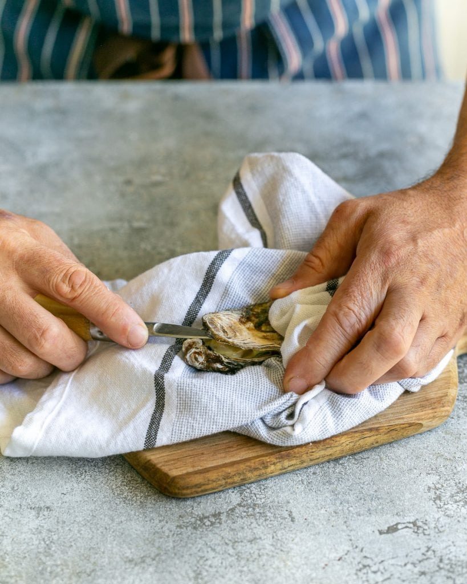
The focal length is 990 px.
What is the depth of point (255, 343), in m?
0.571
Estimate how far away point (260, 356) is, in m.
0.574
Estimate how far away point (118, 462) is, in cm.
55.2
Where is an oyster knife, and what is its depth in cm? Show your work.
Pixel: (99, 335)
Endpoints: (34, 299), (211, 338)
Size in the image = √((211 − 34)² + (338 − 299)²) = 181 px
True size ≈ 10.5 cm
Depth = focal length × true size ÷ size in the image = 990 × 10.5 ÷ 181 = 57.4 cm
